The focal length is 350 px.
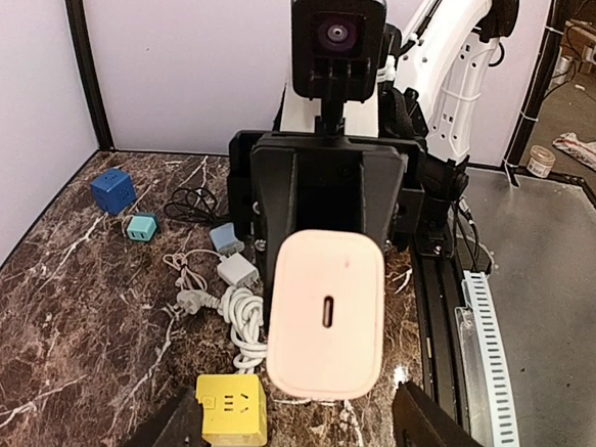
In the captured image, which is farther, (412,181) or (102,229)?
(102,229)

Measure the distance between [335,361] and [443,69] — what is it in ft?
1.020

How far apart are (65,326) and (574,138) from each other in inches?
148.66

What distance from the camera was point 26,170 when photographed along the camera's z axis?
0.557 m

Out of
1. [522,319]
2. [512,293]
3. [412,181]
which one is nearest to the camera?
[412,181]

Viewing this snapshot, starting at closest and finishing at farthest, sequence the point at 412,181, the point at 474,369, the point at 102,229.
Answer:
the point at 412,181 < the point at 474,369 < the point at 102,229

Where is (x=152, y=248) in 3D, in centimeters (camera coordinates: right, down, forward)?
(-23.7, 4.1, 53.9)

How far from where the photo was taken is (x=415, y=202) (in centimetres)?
17.5

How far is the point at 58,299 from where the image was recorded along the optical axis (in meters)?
0.448

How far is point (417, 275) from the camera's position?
1.684 feet

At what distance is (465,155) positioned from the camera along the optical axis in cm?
47.4

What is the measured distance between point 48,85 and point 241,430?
74.8 centimetres

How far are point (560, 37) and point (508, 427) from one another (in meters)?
0.700

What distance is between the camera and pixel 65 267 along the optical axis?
1.620ft

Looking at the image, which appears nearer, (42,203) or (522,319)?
(522,319)

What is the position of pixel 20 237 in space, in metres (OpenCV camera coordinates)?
(-0.560, 0.032, 0.555)

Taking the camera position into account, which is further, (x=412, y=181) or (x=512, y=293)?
(x=512, y=293)

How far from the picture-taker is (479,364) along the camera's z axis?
0.398 meters

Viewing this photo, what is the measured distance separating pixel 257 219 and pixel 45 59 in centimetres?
73.4

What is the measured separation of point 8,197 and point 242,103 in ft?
1.757

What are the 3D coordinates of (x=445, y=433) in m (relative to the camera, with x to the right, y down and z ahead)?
(0.032, 0.046, 0.062)

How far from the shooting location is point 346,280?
85 mm

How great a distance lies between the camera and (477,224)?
1.962 feet
